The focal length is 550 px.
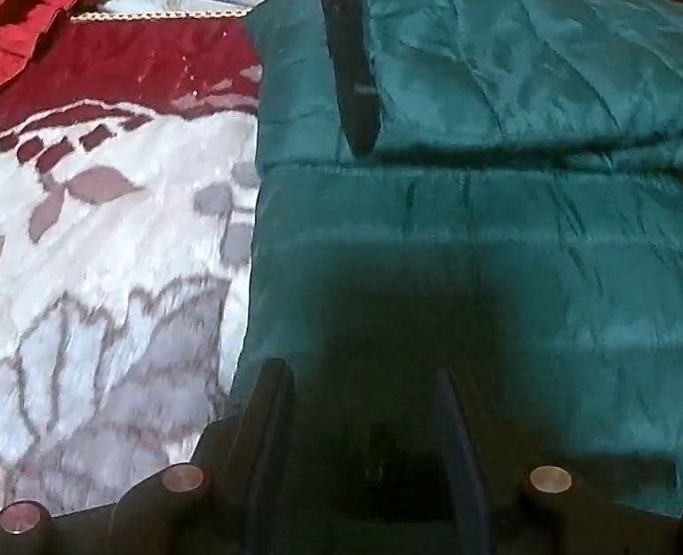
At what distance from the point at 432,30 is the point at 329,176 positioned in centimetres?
8.4

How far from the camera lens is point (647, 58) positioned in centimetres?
21.6

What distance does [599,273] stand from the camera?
0.646 feet

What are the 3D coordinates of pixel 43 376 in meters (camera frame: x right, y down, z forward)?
(-0.134, 0.046, 0.219)

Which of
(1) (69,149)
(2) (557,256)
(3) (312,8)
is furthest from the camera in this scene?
(1) (69,149)

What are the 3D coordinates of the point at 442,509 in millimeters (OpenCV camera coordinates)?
(30, 71, 155)

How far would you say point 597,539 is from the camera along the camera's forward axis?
63mm

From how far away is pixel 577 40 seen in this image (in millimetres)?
236

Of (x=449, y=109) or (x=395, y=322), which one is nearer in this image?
(x=395, y=322)

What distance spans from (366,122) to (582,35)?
127mm

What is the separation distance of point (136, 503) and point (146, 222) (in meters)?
0.217

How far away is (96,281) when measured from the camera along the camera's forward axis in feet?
0.818

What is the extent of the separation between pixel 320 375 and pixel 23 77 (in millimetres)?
357

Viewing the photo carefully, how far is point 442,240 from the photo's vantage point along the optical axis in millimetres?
210

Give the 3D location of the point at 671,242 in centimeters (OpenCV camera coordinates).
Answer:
(14.1, -1.3, 20.4)

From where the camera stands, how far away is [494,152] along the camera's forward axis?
0.215 m

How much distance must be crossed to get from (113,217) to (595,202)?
0.242 meters

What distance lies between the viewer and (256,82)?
34.8 centimetres

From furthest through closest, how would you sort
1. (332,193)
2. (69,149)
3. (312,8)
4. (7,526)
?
(69,149)
(312,8)
(332,193)
(7,526)

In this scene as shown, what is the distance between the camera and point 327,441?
0.168 m

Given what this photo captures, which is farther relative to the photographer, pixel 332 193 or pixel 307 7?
pixel 307 7

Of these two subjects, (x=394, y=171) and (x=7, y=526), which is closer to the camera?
(x=7, y=526)

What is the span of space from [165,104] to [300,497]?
11.30 inches
